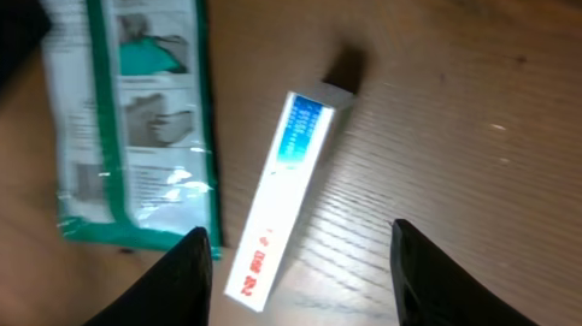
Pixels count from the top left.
forward TCP travel left to the pale green packet near (x=124, y=49): 6.8 inches
the pale green packet near (x=124, y=49) offset from gripper (L/R): left 4.3 inches
